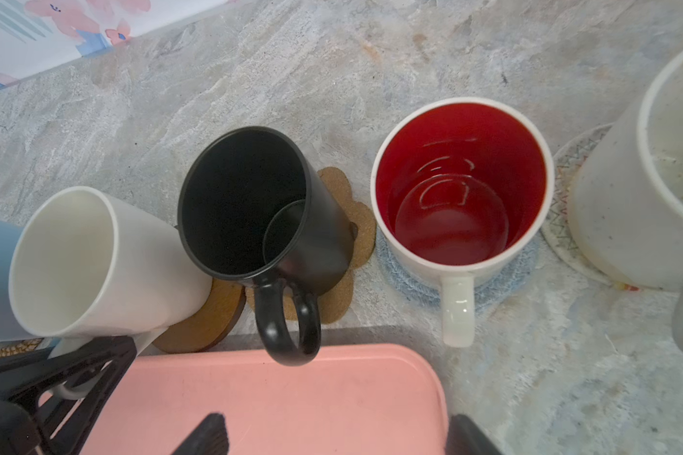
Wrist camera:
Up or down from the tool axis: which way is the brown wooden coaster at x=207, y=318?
down
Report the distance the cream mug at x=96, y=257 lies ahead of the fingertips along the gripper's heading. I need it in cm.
14.5
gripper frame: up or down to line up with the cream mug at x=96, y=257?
down
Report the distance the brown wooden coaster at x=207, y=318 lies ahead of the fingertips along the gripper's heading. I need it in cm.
15.5
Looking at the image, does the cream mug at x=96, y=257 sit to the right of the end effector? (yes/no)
no
